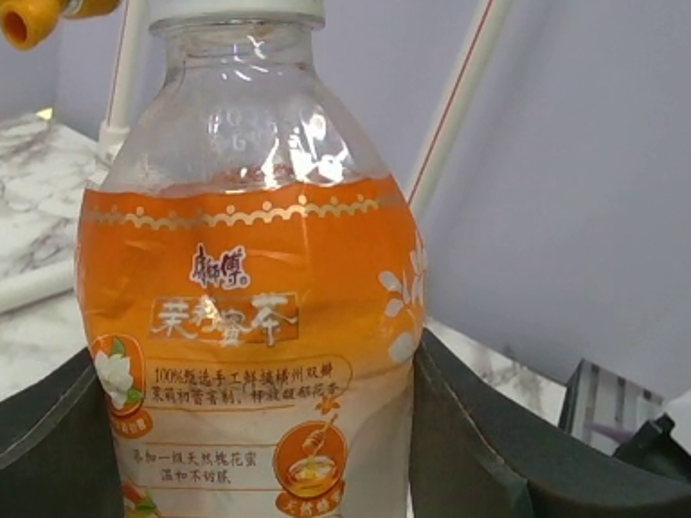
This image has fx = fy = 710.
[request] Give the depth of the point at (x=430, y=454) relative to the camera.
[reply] The distance between the lens and the point at (x=430, y=454) is 111 mm.
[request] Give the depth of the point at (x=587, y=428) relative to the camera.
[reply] The distance between the lens and the point at (x=587, y=428) is 696 mm.
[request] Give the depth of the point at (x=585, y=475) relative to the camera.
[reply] The distance between the lens and the point at (x=585, y=475) is 75 mm.
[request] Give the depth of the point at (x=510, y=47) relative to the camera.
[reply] The distance between the lens and the point at (x=510, y=47) is 702 mm.
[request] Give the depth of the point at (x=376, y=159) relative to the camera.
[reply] The distance between the lens and the point at (x=376, y=159) is 121 mm.
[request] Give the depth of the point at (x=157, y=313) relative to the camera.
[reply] The distance between the lens and the point at (x=157, y=313) is 104 mm.
